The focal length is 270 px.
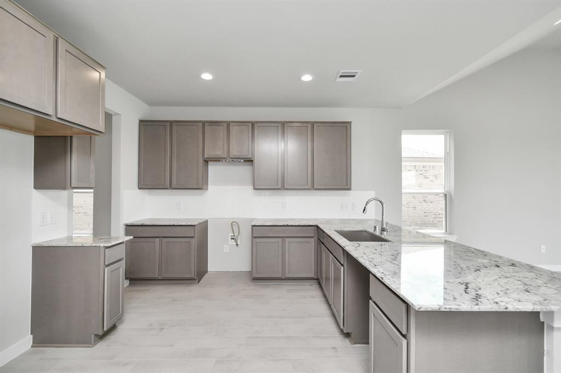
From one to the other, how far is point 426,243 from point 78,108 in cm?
303

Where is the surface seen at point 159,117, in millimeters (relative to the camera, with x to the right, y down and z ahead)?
(-1999, -1147, 4395)

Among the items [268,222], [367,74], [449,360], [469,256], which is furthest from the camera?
[268,222]

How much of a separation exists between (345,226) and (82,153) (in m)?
3.01

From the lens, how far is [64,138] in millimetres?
2393

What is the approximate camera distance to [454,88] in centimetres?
439

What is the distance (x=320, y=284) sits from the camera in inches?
147

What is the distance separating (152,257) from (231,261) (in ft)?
4.02

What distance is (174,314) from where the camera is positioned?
9.49ft

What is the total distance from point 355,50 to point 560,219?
462cm

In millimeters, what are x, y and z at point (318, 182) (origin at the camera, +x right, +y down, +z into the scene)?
(580, -64, 4105)

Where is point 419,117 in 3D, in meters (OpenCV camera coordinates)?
(2.31, -1.15, 4.42)

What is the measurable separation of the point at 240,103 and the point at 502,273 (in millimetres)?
3750

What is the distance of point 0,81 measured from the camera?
4.76 ft

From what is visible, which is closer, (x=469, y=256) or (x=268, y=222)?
(x=469, y=256)

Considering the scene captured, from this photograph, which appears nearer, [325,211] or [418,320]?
[418,320]

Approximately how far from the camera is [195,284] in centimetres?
379

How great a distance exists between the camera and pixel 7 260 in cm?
210

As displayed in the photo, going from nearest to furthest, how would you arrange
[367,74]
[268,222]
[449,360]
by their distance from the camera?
[449,360]
[367,74]
[268,222]

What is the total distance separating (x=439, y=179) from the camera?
452 cm

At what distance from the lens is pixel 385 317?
57.6 inches

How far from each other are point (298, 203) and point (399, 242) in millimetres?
2230

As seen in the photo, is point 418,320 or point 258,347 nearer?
point 418,320
